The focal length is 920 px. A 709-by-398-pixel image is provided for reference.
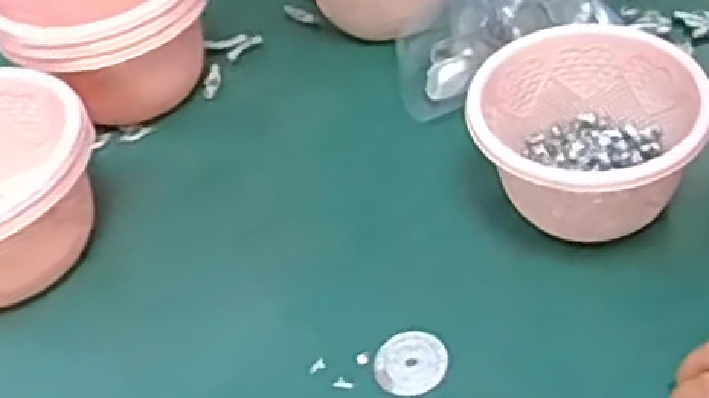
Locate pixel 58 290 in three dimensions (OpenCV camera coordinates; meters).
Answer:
(-0.189, 0.058, 0.644)

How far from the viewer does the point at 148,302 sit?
0.622 meters

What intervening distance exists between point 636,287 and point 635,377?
0.061 metres

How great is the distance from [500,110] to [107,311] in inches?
11.12

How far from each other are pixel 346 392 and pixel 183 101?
12.08 inches

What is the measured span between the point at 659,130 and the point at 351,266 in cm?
22.6

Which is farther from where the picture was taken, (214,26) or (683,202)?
(214,26)

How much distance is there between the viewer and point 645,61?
0.602m

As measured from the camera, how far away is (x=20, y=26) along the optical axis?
672 mm

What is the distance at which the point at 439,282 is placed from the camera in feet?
1.889

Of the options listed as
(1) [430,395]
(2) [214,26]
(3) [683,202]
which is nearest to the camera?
(1) [430,395]

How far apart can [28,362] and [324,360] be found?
18.2 cm

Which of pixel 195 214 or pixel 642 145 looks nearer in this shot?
pixel 642 145

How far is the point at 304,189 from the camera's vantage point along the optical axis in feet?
2.183

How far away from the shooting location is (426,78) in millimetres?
710

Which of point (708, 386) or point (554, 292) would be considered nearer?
point (708, 386)

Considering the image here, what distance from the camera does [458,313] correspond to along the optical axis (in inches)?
22.01

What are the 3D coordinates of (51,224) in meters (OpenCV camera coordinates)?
(-0.181, 0.014, 0.599)

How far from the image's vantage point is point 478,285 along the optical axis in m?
0.567

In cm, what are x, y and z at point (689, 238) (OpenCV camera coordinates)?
(21.7, 2.7, 57.8)

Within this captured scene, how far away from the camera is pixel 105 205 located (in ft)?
2.270

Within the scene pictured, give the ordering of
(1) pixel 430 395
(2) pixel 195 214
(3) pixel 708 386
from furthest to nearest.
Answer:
1. (2) pixel 195 214
2. (1) pixel 430 395
3. (3) pixel 708 386

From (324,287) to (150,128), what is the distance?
22.5 centimetres
